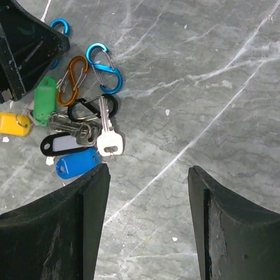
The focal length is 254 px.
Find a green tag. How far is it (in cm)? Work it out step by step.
Pixel: (45, 98)
Edges: (42, 126), (47, 77)
Span in pixels = sqrt((47 - 42)**2 + (126 - 77)**2) = 49 px
Real span ~ 4.9 cm
Depth = focal length * real span / span in pixels = 254 * 4.9 / 49 = 25.4 cm
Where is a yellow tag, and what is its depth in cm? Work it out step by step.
Pixel: (11, 123)
Edges: (11, 134), (14, 113)
Span in pixels = sqrt((14 - 11)**2 + (134 - 113)**2) = 21 px
Real span ~ 2.2 cm
Depth = focal length * real span / span in pixels = 254 * 2.2 / 21 = 26.6 cm
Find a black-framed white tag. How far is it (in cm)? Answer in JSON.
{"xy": [63, 143], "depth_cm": 23.5}
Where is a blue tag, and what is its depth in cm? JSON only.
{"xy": [78, 164], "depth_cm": 23.5}
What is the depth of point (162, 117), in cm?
22.1
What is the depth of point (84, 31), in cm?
24.5
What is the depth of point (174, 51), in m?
0.220
